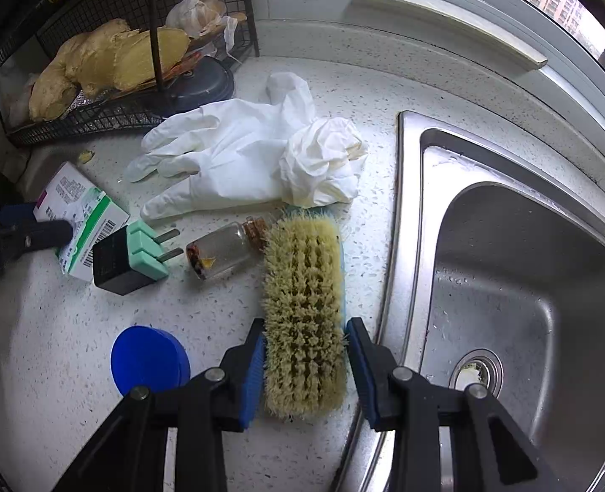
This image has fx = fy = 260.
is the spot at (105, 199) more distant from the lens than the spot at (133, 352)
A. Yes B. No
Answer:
A
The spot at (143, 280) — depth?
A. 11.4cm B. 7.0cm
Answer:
A
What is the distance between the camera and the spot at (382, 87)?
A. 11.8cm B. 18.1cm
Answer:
B
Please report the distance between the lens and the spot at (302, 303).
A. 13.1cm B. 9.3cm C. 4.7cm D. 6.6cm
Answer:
B
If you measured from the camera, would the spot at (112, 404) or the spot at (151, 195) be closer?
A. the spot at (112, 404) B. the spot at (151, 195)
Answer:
A
